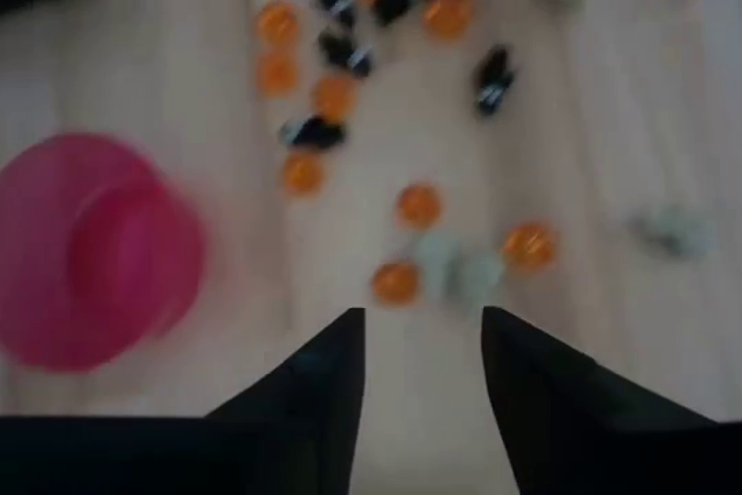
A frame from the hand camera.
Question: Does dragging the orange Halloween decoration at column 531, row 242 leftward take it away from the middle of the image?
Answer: no

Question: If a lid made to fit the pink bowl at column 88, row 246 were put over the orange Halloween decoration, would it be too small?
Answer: no

